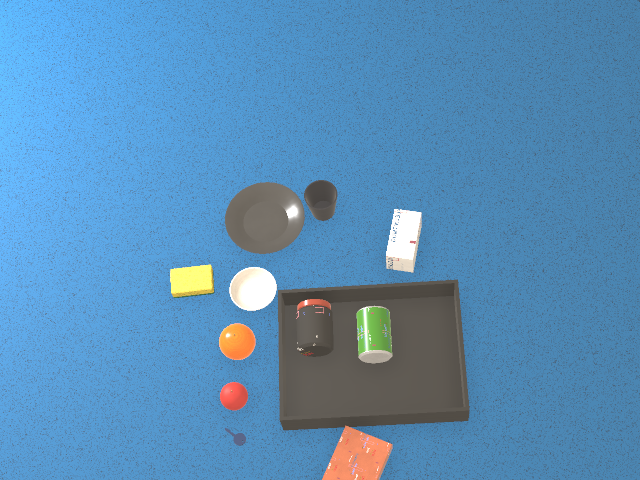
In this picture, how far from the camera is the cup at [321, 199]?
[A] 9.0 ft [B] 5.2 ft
[A] 9.0 ft
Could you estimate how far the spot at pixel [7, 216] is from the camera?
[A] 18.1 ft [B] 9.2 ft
[B] 9.2 ft
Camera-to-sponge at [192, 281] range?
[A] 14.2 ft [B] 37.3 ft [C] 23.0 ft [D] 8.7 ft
[D] 8.7 ft
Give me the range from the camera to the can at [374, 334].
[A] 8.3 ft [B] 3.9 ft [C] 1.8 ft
[A] 8.3 ft
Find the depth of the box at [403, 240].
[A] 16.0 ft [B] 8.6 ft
[B] 8.6 ft
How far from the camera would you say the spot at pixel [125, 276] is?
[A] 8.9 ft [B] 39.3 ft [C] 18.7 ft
[A] 8.9 ft
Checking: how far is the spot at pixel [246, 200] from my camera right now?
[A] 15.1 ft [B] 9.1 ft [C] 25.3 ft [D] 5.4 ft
[B] 9.1 ft
